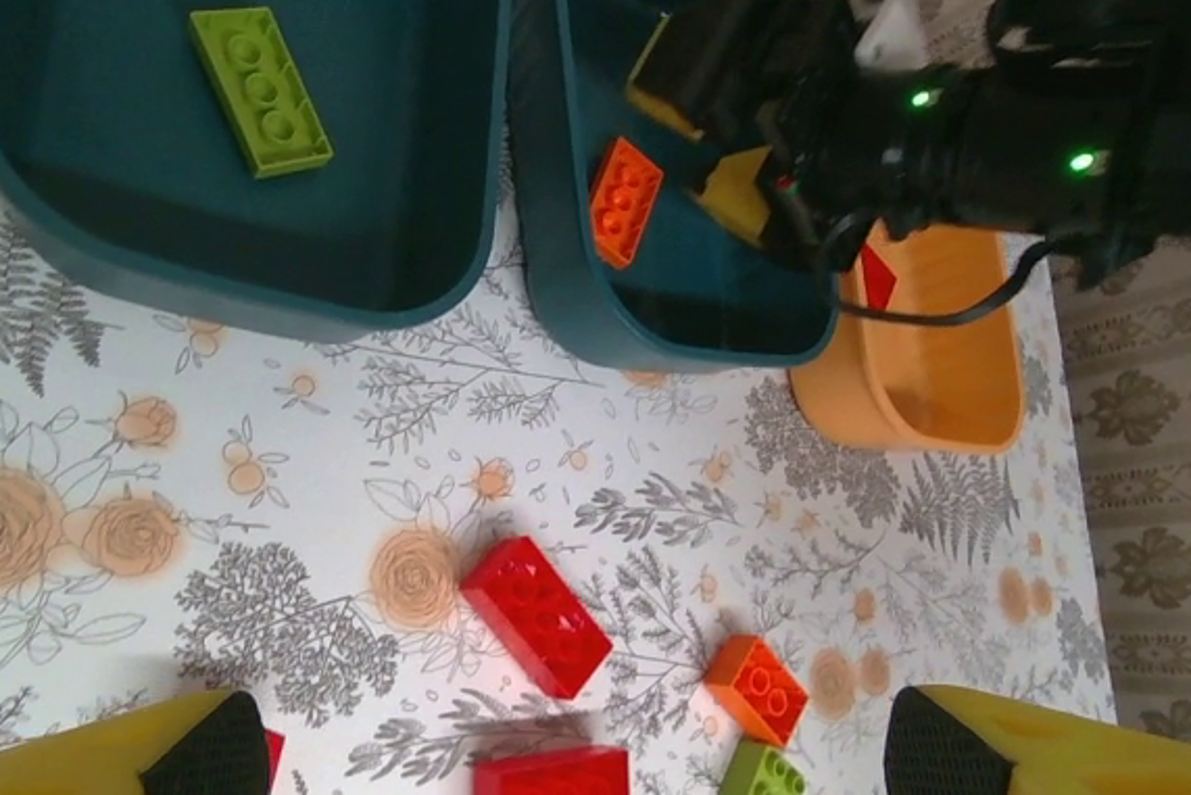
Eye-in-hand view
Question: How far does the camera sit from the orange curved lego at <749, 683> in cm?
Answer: about 39.0 cm

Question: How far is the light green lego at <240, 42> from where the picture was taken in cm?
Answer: about 31.3 cm

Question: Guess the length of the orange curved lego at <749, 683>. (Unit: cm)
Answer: about 5.4 cm

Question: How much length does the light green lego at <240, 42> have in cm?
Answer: about 6.7 cm

